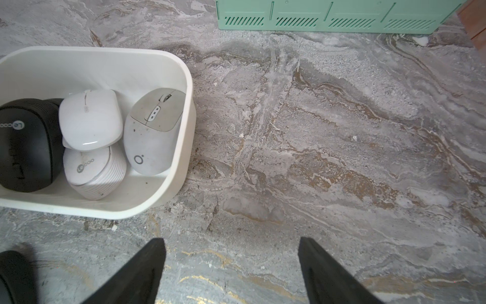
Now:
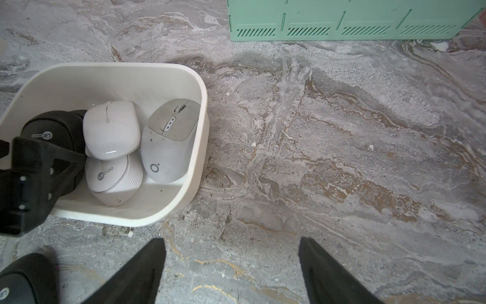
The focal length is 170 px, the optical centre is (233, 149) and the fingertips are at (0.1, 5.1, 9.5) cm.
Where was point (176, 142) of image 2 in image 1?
[161, 132]
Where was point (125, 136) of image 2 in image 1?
[106, 126]
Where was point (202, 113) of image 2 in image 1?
[187, 102]
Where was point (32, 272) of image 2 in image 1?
[6, 271]
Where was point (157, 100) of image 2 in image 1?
[140, 89]
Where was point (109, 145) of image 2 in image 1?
[88, 135]
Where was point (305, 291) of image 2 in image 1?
[294, 282]
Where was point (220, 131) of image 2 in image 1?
[207, 122]
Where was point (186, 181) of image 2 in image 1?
[171, 172]
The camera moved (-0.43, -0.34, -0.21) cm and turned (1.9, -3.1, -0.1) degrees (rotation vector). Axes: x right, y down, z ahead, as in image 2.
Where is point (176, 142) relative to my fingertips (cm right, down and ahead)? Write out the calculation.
Match in image 1: (161, 132)
Lens distortion: small
With the camera's turn undone = (161, 132) rotated by (-1.9, 3.1, 0.1) degrees = (172, 138)
Parallax in x = 172 - 176 = -4 px, too small to triangulate
Depth by eye: about 19.9 cm
Right of the camera = (x - centre x) * depth / focal length = (176 - 233) * 19.9 / 170 = -6.7 cm
Down from the camera = (y - centre y) * depth / focal length = (142 - 149) * 19.9 / 170 = -0.8 cm
From the fingertips = (right, down, depth) - fingertips = (-6.7, -0.8, 19.9) - (0.1, 5.1, 9.5) = (-6.8, -5.9, 10.4) cm
Would the fingertips close on that exact spot? no
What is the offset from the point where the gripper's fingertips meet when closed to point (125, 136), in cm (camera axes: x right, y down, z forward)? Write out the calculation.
Match in image 1: (106, 126)
Lens distortion: small
With the camera's turn undone = (106, 126) rotated by (-1.9, 3.1, 0.1) degrees = (120, 132)
Parallax in x = 120 - 125 = -5 px, too small to triangulate
Depth by eye: about 19.9 cm
Right of the camera = (x - centre x) * depth / focal length = (125 - 233) * 19.9 / 170 = -12.6 cm
Down from the camera = (y - centre y) * depth / focal length = (136 - 149) * 19.9 / 170 = -1.5 cm
From the fingertips = (right, down, depth) - fingertips = (-12.6, -1.5, 19.9) - (0.1, 5.1, 9.5) = (-12.7, -6.6, 10.4) cm
Would the fingertips close on that exact spot? no
